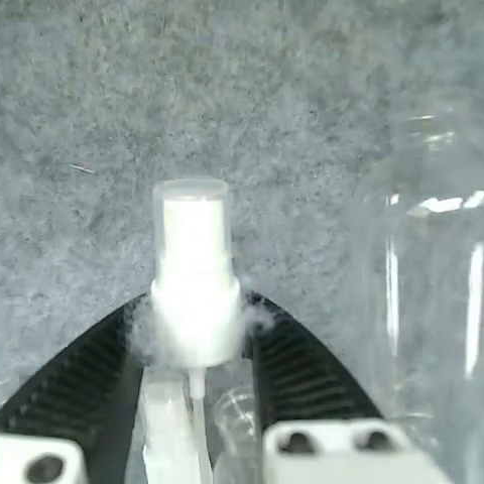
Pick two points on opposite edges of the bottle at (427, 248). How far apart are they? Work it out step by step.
True size ~ 12.5 cm
Edge pixels: (427, 92), (427, 450)
Size in the image = 450 - 92 = 358 px
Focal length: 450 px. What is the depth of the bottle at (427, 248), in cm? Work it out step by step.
Distance = focal length * true size / size in the image = 450 * 12.5 / 358 = 15.7 cm
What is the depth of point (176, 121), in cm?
14.3
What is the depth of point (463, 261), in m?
0.150
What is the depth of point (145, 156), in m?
0.146
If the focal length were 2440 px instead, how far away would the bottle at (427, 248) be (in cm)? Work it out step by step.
Distance = focal length * true size / size in the image = 2440 * 12.5 / 358 = 85.2 cm
